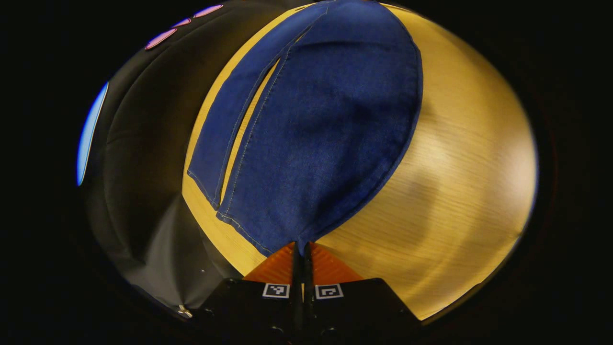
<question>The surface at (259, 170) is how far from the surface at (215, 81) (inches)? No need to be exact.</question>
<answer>Roughly 16 in in a straight line.</answer>
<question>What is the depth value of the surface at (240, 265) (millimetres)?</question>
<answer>About 208 mm.</answer>
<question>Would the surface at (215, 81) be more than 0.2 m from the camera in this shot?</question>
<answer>Yes</answer>
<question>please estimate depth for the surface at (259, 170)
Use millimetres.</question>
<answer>177 mm from the camera.</answer>
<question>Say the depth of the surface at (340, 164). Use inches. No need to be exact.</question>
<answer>5 in from the camera.</answer>
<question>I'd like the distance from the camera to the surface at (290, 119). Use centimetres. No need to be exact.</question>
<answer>15 cm or so.</answer>
